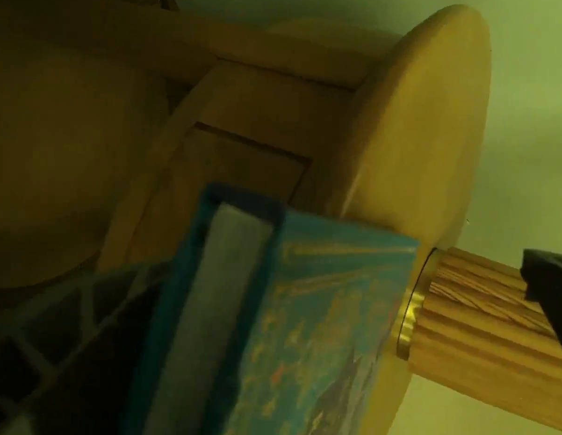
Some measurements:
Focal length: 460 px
Operator: Which is at less depth: the surface at [17, 327] or the surface at [96, 227]?
Robot: the surface at [17, 327]
Operator: Not the pixel distance, the real one: how far is the surface at [368, 196] from the surface at [193, 202] in cm? Roughly is fine. Say it as you would aloud.
Robot: nine centimetres
Operator: Estimate the camera's range to the surface at [368, 196]. Use cm. Roughly is fine. Say it as you would aloud.
Robot: twenty centimetres
Operator: Work out how far the surface at [514, 240] is from the camera's viewpoint. Use cm. Roughly is fine. Say it as you would aloud.
Robot: eighty-five centimetres
